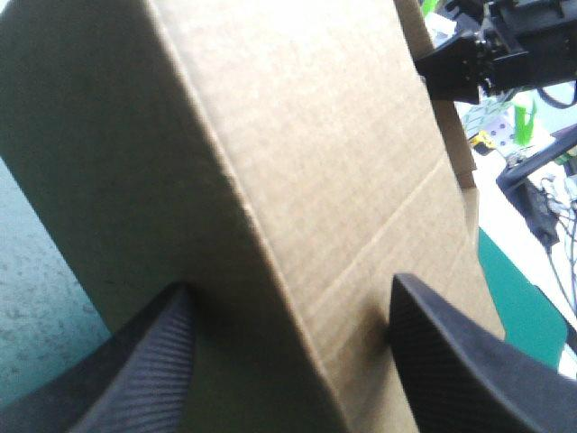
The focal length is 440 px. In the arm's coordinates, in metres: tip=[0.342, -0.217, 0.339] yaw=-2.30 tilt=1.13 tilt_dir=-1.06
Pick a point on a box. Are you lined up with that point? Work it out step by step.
Box: pixel (247, 149)
Where the gripper would land if lowered straight down: (291, 311)
Offset right in the picture: about -0.029 m
Offset up in the picture: about 0.022 m
Picture right, in the arm's axes = (cos(yaw), sin(yaw)) = (cos(-2.30), sin(-2.30)) = (-0.666, -0.746)
Picture up, in the arm's axes = (-sin(yaw), cos(yaw)) = (0.746, -0.666)
Move = offset right * picture right + offset up * picture up = -0.029 * (-0.666, -0.746) + 0.022 * (0.746, -0.666) = (0.036, 0.007) m
New position = tip + move = (0.342, -0.217) + (0.036, 0.007) = (0.378, -0.210) m
Length of the move = sqrt(0.036^2 + 0.007^2) = 0.037 m
Lined up (within 0.02 m)? 0.037 >= 0.02, so no
